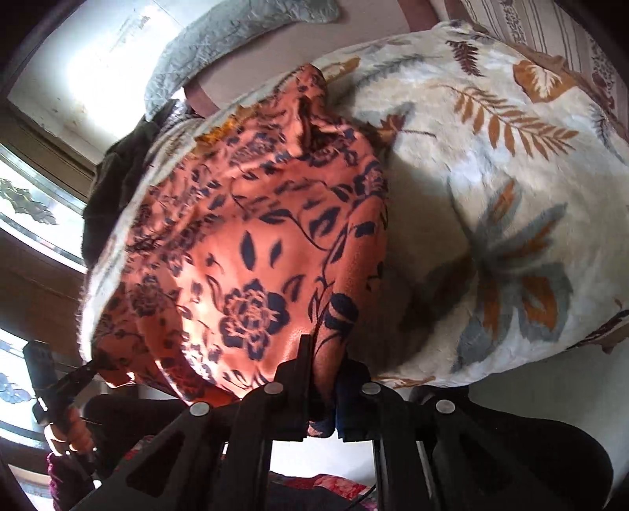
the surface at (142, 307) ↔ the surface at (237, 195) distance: 0.20 m
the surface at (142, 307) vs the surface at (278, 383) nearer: The surface at (278, 383)
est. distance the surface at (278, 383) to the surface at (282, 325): 0.10 m
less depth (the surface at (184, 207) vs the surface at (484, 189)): The surface at (484, 189)
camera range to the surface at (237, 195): 0.25 m
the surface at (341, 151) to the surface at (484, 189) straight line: 0.14 m
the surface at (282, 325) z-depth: 0.18 m
